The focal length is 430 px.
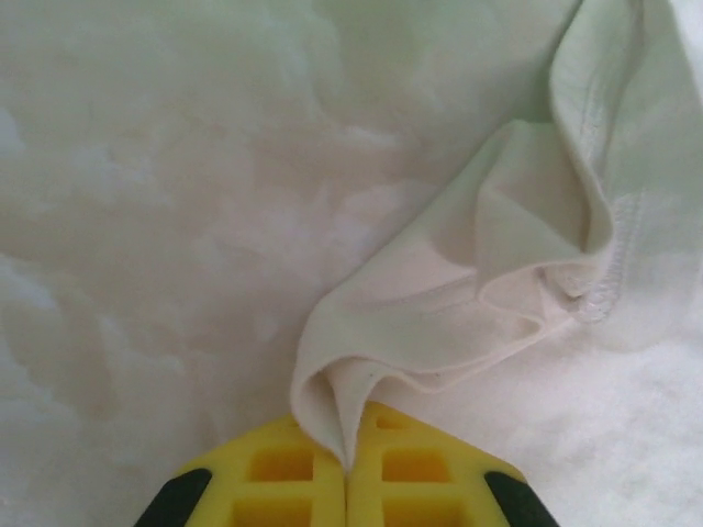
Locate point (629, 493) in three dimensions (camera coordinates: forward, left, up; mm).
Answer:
(121, -81, -64)

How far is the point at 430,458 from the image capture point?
0.072 metres

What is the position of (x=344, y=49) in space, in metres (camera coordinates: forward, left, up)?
(0.113, 0.000, 0.057)

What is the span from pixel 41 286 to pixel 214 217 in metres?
0.038

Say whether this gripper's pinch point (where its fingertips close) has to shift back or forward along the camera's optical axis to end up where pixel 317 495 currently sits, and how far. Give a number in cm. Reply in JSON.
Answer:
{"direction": "back", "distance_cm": 3.5}

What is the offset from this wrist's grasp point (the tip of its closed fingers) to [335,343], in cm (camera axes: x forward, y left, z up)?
(0.1, 0.3, 1.8)

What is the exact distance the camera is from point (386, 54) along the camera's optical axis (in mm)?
116

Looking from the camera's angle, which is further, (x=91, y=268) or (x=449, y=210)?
(x=449, y=210)

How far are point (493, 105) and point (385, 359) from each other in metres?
0.079

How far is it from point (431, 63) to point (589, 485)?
0.409 ft

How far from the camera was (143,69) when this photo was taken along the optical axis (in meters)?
0.099

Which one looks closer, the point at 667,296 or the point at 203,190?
the point at 203,190

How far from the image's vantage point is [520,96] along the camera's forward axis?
12.6cm

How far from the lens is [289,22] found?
0.110m

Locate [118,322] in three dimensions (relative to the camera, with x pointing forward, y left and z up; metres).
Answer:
(0.092, 0.049, -0.012)

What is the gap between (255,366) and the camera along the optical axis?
0.099 meters

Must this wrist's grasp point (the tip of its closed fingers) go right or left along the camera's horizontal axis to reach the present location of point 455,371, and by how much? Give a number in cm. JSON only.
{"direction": "right", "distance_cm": 2.7}

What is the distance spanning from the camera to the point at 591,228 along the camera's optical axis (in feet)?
0.392

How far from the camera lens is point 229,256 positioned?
0.327 feet

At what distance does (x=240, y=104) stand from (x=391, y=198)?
0.044m

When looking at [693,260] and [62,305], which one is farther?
[693,260]

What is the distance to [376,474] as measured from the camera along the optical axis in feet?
0.210

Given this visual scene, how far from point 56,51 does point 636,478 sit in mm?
185

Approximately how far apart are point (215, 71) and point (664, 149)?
0.132 meters

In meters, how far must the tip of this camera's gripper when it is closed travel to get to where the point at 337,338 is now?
0.019
